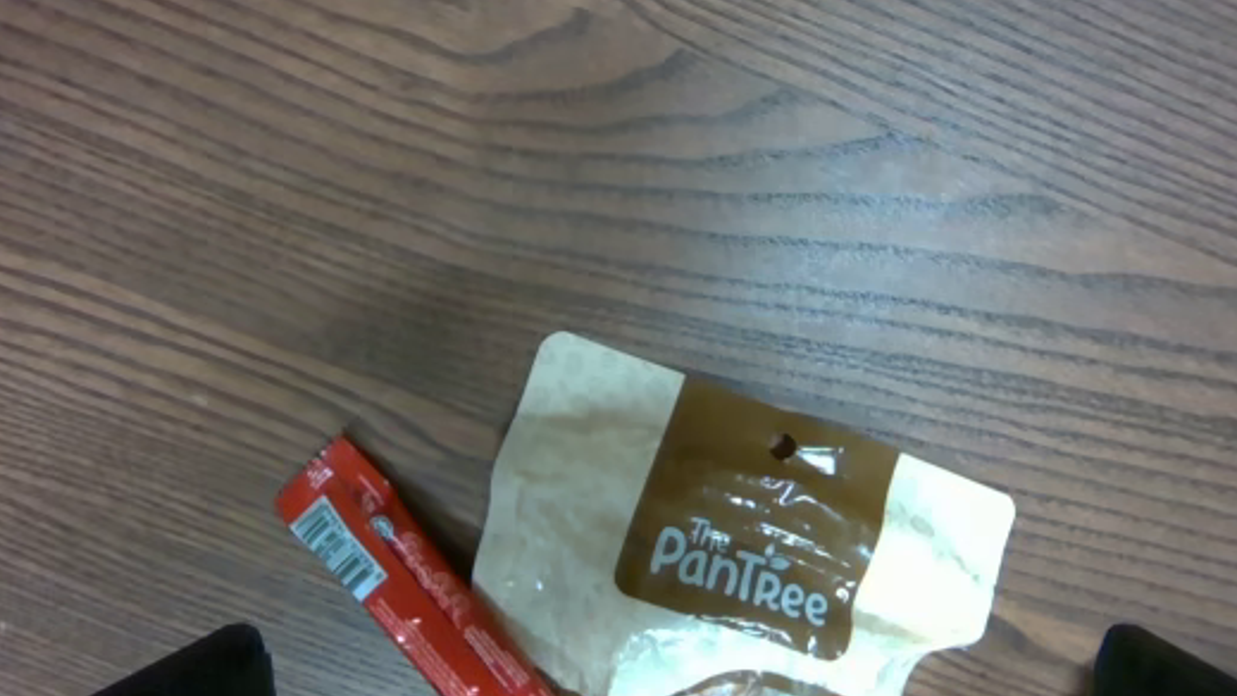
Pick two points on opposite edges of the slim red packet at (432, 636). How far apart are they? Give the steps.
True size ≈ 2.7 cm
Edge pixels: (409, 657), (475, 599)
Size in the image = sqrt((475 - 409)^2 + (657 - 599)^2) = 88 px
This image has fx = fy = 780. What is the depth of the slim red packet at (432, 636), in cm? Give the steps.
Depth = focal length * true size / size in the image = 780 * 2.7 / 88 = 23.9 cm
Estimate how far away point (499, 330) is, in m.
0.232
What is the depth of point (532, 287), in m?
0.230
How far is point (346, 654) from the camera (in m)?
0.249
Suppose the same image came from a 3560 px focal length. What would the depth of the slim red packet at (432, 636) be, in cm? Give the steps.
Depth = focal length * true size / size in the image = 3560 * 2.7 / 88 = 109.2 cm
